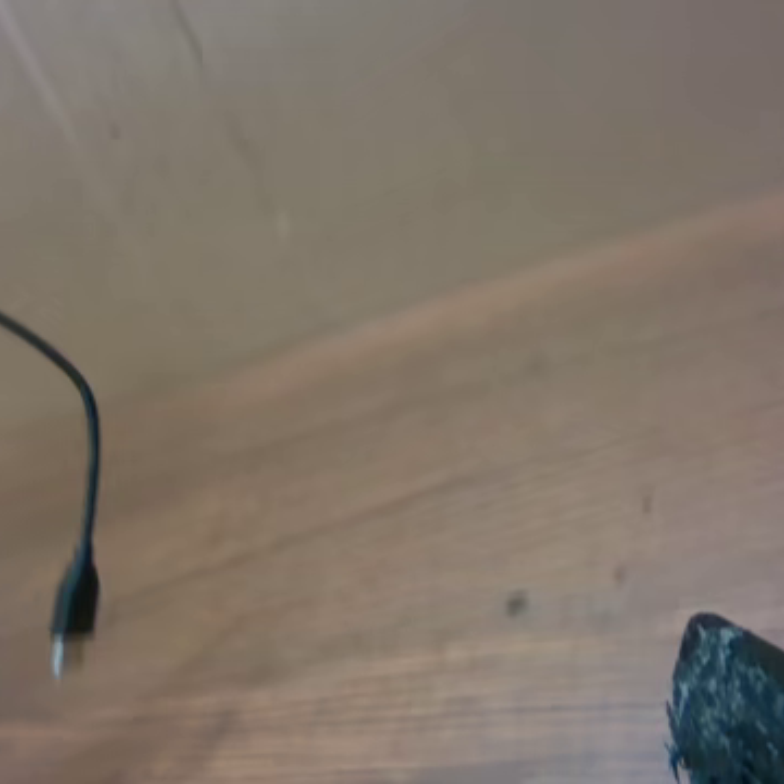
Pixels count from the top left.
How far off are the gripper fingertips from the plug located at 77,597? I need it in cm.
approximately 41.9 cm
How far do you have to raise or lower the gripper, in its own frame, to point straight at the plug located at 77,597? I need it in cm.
down by 24.6 cm
